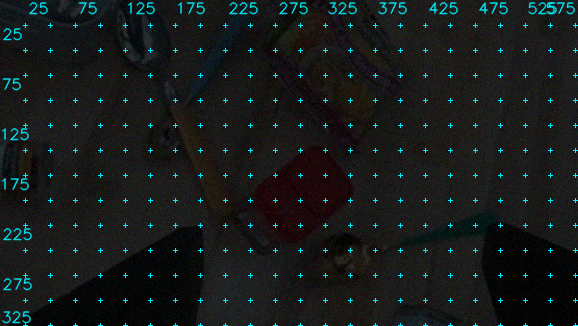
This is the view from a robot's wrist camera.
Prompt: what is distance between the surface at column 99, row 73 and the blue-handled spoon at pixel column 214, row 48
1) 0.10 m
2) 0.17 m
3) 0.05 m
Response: 1

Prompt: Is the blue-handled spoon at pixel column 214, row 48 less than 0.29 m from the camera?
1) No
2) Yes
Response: 1

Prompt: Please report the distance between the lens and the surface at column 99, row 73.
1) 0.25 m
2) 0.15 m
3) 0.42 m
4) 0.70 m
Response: 3

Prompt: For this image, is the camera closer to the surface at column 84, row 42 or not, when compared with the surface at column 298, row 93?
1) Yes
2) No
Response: 1

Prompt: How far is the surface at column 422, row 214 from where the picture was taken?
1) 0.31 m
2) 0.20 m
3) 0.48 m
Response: 3

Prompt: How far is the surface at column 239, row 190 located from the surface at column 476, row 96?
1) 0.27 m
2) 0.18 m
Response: 1

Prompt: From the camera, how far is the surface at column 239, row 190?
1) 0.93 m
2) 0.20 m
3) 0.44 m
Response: 3

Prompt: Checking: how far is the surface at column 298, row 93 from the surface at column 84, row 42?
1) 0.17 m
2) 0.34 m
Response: 1

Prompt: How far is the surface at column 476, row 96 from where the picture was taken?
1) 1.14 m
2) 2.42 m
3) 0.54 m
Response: 3

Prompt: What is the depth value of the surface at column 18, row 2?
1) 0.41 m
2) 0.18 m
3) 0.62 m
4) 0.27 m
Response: 1

